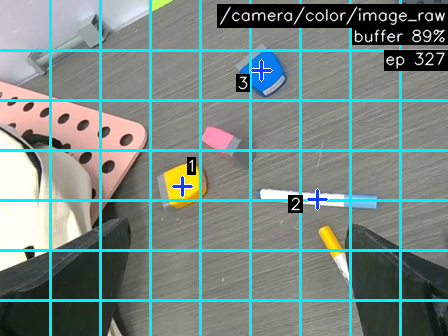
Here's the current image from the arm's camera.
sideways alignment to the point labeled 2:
right by 77 mm
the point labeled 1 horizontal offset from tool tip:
left by 65 mm
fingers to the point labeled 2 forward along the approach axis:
150 mm
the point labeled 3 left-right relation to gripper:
right
